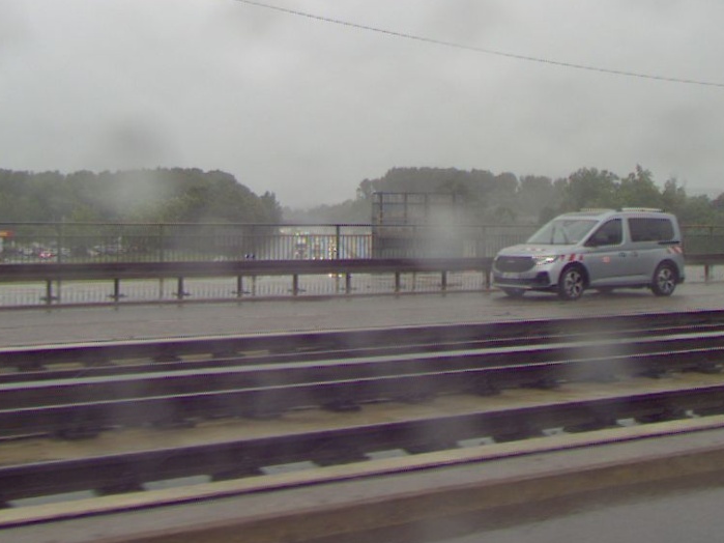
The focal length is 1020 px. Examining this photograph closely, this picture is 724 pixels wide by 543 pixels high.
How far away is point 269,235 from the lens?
25.2 m

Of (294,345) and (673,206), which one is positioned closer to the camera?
(294,345)

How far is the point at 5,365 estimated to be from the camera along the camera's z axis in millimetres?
7833

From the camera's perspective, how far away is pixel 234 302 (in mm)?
16098

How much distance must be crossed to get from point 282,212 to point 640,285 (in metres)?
8.77

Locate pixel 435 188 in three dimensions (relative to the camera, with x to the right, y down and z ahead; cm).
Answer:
(378, -420, 5348)

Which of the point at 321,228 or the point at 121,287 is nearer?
the point at 121,287

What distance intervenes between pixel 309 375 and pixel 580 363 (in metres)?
2.77

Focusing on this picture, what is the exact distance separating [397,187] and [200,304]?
38.2m

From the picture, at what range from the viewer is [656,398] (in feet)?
25.0

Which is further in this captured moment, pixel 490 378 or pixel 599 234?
pixel 599 234

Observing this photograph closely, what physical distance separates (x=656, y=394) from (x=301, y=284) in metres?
13.5

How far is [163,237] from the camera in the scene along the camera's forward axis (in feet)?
77.0

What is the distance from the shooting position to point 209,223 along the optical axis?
24.2m

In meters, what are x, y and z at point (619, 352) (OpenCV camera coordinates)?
(2.37, 0.71, 9.71)

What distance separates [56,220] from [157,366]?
15298mm

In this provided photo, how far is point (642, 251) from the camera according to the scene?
71.6ft

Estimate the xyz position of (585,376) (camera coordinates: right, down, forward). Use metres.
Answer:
(1.89, 0.85, 8.94)

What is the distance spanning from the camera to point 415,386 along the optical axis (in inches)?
318

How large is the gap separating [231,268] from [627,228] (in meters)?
8.10

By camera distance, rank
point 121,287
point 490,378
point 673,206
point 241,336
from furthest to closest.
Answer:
1. point 673,206
2. point 121,287
3. point 241,336
4. point 490,378

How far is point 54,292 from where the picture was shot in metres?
17.9

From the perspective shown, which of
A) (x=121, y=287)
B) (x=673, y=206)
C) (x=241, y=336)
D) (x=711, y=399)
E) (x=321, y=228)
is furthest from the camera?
(x=321, y=228)
